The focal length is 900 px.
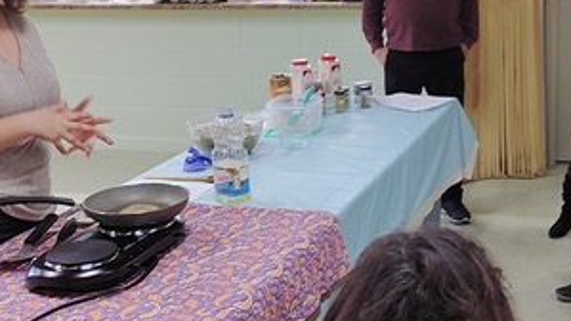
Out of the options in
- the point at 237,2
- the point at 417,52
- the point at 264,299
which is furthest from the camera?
the point at 237,2

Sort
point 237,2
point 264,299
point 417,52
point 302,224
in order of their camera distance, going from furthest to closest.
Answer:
point 237,2 → point 417,52 → point 302,224 → point 264,299

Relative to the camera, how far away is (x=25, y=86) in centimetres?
223

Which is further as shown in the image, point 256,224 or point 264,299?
point 256,224

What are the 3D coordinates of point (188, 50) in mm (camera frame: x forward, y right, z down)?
(5554, -576, -662)

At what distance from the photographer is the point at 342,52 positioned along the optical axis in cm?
512

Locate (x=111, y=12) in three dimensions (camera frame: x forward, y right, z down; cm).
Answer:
(568, -104, -90)

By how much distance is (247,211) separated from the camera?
86.7 inches

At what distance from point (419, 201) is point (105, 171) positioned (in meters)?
2.84

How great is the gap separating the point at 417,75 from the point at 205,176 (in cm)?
180

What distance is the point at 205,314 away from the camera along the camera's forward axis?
5.40 feet

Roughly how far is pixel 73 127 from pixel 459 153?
178cm

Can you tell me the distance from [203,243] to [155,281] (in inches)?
8.6

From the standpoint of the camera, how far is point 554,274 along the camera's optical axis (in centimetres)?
354

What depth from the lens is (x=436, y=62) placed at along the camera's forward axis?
4108 millimetres

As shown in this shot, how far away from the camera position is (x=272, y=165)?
8.66 feet

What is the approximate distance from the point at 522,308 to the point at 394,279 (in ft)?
7.72

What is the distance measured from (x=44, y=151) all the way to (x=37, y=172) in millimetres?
60

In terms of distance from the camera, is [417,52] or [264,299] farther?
[417,52]

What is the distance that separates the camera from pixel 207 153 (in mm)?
2739

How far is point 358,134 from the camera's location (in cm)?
298

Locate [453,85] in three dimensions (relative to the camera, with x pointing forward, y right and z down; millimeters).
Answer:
(4163, 786, -354)

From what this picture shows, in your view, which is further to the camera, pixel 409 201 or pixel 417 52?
pixel 417 52
